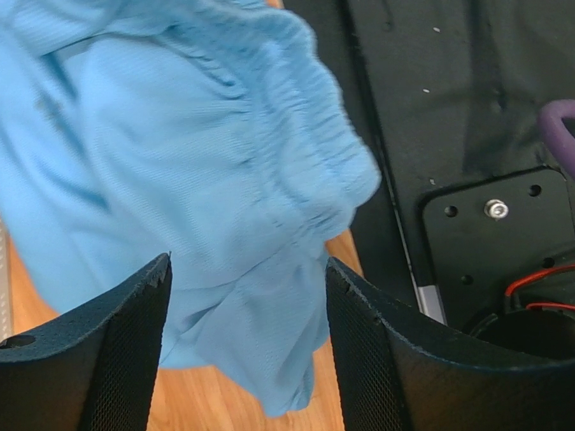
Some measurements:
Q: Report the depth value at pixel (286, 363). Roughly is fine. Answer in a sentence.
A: The z-distance from the camera to pixel (286, 363) is 0.22 metres.
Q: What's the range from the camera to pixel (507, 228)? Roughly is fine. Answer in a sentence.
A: The photo places pixel (507, 228) at a depth of 0.23 metres.
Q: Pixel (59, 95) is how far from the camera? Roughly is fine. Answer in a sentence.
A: The depth at pixel (59, 95) is 0.19 metres.
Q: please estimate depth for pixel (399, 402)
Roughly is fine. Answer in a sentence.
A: Pixel (399, 402) has a depth from the camera of 0.08 metres.
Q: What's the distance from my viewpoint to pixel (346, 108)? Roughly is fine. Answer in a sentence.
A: Pixel (346, 108) lies at roughly 0.23 metres from the camera.
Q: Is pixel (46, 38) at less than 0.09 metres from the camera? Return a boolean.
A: false
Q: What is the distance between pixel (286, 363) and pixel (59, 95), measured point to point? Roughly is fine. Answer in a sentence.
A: The straight-line distance between pixel (286, 363) and pixel (59, 95) is 0.18 metres.
